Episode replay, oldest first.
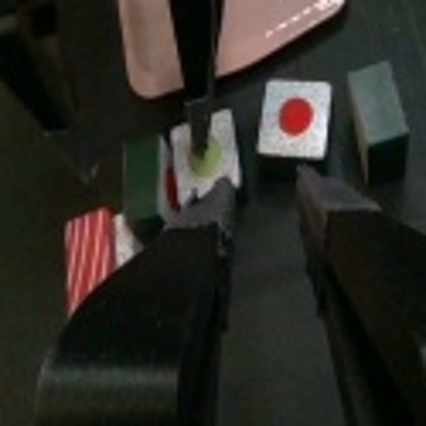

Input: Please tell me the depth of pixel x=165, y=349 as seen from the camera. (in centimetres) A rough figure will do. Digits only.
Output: 8
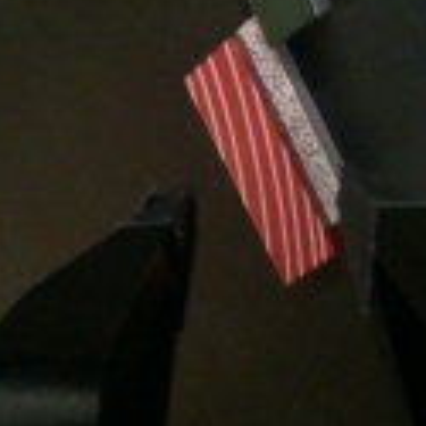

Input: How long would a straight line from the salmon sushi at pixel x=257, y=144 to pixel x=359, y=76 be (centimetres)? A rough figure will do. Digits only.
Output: 5
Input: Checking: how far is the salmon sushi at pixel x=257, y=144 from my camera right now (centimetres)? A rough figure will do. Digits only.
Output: 22
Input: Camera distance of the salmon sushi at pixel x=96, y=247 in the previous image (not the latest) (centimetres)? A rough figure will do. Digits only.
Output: 30
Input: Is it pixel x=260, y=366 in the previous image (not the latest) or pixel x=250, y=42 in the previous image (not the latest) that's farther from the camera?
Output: pixel x=250, y=42 in the previous image (not the latest)
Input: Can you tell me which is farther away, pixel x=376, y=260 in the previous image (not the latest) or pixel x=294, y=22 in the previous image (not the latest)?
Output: pixel x=294, y=22 in the previous image (not the latest)
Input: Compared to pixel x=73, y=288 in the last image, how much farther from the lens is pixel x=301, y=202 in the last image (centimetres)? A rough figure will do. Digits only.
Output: 12
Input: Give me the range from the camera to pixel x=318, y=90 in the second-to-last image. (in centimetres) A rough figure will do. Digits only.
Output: 30
